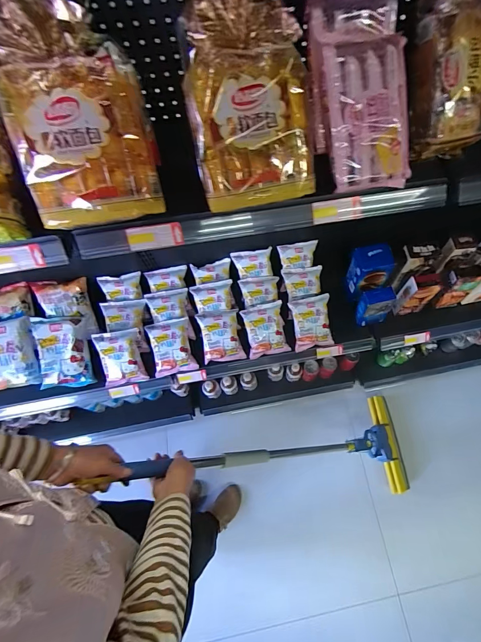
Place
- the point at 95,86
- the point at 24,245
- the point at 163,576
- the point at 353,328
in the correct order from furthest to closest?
the point at 353,328
the point at 24,245
the point at 95,86
the point at 163,576

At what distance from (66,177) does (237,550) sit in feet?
4.47

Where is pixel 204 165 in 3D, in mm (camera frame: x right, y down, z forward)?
(-51, -244, 531)

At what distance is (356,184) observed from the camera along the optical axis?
0.54 metres

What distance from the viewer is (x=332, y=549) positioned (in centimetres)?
119.5

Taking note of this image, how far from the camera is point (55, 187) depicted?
543 millimetres

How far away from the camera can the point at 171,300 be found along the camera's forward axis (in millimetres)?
1076

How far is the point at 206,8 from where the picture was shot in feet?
1.49

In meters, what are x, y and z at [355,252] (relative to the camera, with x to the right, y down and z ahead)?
(0.363, -0.205, 0.968)

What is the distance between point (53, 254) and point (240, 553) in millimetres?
1257

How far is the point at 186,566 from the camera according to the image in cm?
41.3

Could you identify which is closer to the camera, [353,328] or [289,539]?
[353,328]

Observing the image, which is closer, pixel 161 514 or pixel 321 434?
pixel 161 514

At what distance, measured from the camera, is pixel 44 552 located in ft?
0.87

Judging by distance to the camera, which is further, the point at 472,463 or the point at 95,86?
the point at 472,463

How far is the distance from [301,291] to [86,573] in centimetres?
91.2

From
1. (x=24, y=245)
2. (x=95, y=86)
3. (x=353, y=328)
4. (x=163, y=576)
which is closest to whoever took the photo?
(x=163, y=576)

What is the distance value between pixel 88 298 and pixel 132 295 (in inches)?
5.28

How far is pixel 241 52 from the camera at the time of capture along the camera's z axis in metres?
0.46

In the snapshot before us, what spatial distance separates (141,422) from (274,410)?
1.798ft

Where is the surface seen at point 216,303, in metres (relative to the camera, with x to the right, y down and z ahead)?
(-0.068, -0.051, 1.070)

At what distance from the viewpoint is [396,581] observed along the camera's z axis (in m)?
1.10

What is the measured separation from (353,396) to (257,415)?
0.42 m
